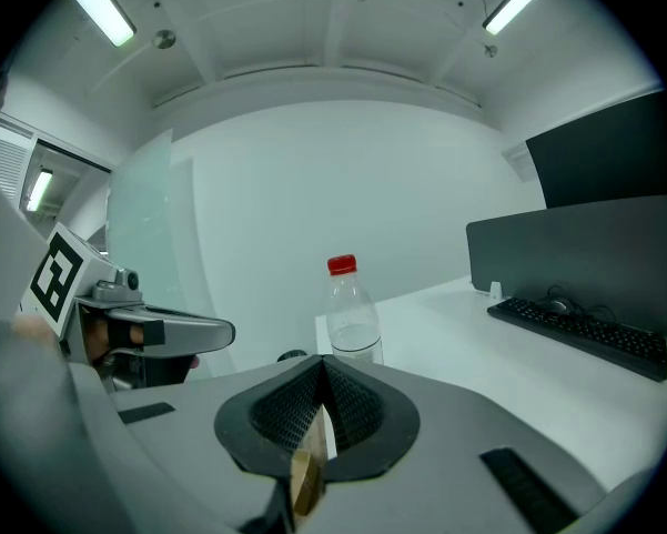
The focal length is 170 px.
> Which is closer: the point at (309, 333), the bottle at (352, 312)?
the bottle at (352, 312)
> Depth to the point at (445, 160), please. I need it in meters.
1.47 m
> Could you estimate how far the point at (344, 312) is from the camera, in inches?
7 in
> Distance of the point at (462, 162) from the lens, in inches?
59 in
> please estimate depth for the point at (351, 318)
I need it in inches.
7 in
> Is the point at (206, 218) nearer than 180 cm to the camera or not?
yes
